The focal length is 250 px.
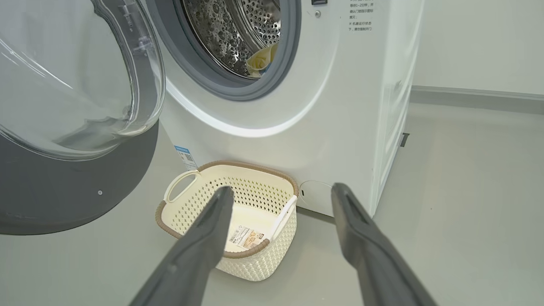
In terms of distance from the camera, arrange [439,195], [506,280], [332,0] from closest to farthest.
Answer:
1. [332,0]
2. [506,280]
3. [439,195]

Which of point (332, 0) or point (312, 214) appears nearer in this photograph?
point (332, 0)

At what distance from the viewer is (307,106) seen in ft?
1.41

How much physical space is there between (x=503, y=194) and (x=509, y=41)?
491 millimetres

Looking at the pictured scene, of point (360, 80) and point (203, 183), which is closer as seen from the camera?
point (360, 80)

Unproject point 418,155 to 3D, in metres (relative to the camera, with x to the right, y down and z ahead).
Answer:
(0.440, 0.007, 0.718)

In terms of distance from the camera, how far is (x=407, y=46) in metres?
0.42

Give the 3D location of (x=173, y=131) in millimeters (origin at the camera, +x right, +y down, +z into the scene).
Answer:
(-278, -61, 717)

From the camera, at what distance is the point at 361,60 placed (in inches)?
12.76

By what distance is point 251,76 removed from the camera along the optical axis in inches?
24.94

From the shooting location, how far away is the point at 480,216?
1.716 feet

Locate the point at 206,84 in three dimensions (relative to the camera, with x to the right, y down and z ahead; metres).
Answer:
(-0.140, -0.148, 0.540)

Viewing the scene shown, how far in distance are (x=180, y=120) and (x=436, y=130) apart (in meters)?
0.80

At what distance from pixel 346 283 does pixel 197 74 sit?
52.5 centimetres

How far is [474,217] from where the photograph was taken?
0.52 meters

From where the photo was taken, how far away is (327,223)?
1.931 feet

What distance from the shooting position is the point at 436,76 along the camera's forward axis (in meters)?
0.85

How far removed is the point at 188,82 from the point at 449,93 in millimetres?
894

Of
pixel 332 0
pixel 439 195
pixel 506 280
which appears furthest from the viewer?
pixel 439 195

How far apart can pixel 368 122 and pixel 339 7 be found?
0.16 metres

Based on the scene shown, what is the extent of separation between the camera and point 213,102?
0.57 meters

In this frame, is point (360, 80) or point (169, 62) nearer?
point (360, 80)

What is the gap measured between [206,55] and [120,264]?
1.813 ft
